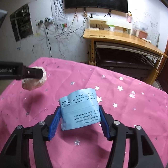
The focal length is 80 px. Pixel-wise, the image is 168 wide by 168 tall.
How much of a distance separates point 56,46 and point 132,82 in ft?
4.748

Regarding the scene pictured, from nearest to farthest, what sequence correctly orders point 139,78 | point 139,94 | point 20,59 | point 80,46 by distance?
1. point 139,94
2. point 139,78
3. point 80,46
4. point 20,59

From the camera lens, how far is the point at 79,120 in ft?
0.299

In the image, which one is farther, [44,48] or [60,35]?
[44,48]

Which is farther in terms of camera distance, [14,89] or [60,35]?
[60,35]

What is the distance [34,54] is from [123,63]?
1.668 m

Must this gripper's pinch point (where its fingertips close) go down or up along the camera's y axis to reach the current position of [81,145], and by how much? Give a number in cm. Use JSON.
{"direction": "down", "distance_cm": 5.4}

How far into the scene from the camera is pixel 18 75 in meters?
0.061

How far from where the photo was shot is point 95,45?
28.52 inches

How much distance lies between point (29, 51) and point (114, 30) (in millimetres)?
1724

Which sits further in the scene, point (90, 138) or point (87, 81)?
point (87, 81)

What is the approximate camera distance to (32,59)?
1476mm

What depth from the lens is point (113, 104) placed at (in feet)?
0.490

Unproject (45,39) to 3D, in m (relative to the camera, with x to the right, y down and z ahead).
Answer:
(-0.697, -0.833, 1.183)

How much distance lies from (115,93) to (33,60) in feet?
6.200

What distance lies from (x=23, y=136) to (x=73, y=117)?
65 mm

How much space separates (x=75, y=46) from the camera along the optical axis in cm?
130.1

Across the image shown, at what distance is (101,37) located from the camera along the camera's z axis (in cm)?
60.3

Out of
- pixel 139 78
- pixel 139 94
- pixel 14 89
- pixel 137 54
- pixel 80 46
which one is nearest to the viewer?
pixel 139 94

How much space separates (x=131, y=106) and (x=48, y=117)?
0.518 feet

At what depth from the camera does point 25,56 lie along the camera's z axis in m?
1.398

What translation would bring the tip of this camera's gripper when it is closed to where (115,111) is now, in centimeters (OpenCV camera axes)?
(6.9, 1.0, 1.2)

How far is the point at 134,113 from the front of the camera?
13.1 centimetres

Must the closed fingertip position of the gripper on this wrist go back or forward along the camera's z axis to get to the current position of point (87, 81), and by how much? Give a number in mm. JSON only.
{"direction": "forward", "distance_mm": 69}

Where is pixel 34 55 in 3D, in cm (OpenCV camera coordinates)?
(-105.1, -64.5, 140.5)

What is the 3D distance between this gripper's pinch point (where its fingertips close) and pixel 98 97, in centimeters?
5.5

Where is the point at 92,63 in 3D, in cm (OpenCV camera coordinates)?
(8.7, -21.3, 81.4)
